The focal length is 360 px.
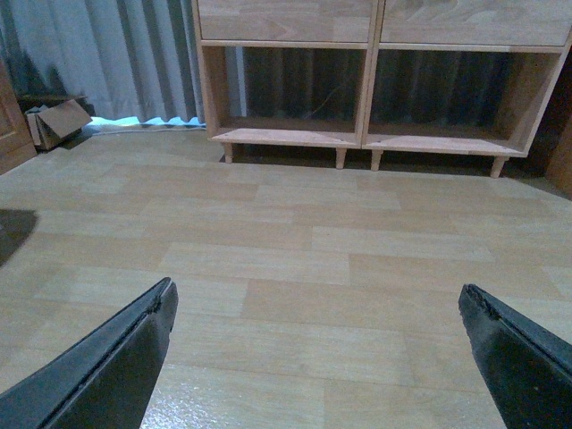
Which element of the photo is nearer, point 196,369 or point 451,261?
point 196,369

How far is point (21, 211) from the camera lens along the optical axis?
1125 mm

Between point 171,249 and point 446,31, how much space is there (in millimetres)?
1076

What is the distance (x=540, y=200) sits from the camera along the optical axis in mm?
1225

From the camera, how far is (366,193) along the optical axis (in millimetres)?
1243

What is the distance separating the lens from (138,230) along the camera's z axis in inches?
40.79

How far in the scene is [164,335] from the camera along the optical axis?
0.093 meters

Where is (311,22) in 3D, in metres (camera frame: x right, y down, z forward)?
(0.084, -0.629, 1.136)

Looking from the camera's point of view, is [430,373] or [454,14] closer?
[430,373]

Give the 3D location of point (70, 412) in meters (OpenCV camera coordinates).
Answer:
(-0.037, 0.033, 0.060)

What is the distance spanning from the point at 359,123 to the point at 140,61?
104.9 centimetres

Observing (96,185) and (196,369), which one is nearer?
(196,369)

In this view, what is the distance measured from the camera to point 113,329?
0.078 metres

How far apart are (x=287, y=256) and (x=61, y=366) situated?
878 millimetres

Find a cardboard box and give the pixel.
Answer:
(56,121)

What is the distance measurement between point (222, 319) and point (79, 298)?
33.7cm

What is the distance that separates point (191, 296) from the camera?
81.6cm

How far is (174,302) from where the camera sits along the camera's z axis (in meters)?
0.101

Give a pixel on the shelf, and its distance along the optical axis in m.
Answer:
(371, 89), 1.273 m
